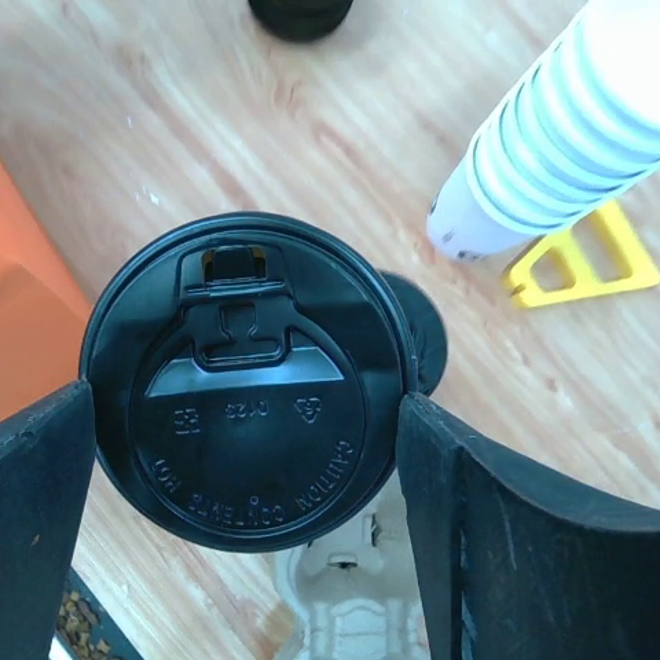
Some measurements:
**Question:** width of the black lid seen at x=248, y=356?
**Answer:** Around 8 centimeters.

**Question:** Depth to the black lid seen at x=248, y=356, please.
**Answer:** Around 14 centimeters.

